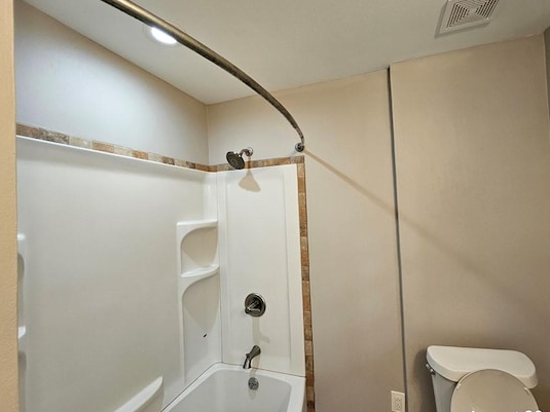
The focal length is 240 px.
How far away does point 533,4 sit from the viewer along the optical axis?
0.94 meters

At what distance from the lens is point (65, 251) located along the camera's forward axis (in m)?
1.01

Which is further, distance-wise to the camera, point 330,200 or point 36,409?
point 330,200

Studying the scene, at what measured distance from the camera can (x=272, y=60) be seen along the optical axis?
135cm

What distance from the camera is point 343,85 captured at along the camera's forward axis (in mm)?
1510

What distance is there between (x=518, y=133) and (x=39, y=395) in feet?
7.53

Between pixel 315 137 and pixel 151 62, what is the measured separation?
3.23 ft

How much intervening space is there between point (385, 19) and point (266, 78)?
72 centimetres

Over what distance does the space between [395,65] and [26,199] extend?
1778 millimetres

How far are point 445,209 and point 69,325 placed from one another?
1781 millimetres

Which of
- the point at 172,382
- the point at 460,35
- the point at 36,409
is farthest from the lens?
the point at 172,382

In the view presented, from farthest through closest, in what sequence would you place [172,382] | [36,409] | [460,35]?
1. [172,382]
2. [460,35]
3. [36,409]

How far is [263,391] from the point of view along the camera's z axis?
1.55m

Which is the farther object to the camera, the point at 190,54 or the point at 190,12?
the point at 190,54

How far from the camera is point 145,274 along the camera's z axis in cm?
130

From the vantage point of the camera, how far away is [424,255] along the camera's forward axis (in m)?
1.25

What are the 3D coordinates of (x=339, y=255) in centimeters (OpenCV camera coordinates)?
(41, 31, 147)

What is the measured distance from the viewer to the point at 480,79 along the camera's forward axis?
3.89ft

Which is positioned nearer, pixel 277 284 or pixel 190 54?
pixel 190 54

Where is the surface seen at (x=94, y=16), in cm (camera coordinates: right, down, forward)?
(-72, -76, 108)

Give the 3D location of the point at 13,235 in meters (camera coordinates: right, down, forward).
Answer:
(-0.44, 0.05, 0.46)

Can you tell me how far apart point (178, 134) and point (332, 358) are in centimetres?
172

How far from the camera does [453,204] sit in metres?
1.21
